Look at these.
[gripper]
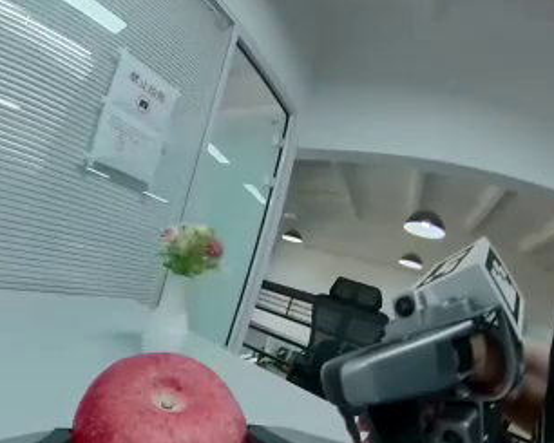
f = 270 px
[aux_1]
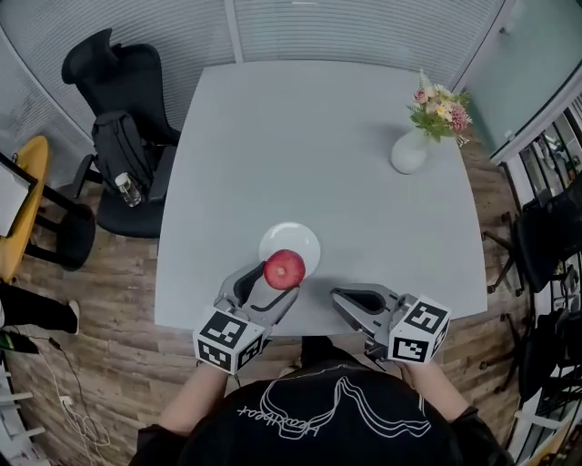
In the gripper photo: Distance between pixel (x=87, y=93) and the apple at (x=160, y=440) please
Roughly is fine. ~1128 millimetres
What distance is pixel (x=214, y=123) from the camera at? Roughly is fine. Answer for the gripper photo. ~1485 millimetres
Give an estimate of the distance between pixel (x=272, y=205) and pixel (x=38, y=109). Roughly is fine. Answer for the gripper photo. ~1790 millimetres
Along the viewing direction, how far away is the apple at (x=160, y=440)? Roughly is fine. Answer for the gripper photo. ~58 millimetres
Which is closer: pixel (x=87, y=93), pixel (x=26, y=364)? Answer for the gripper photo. pixel (x=26, y=364)
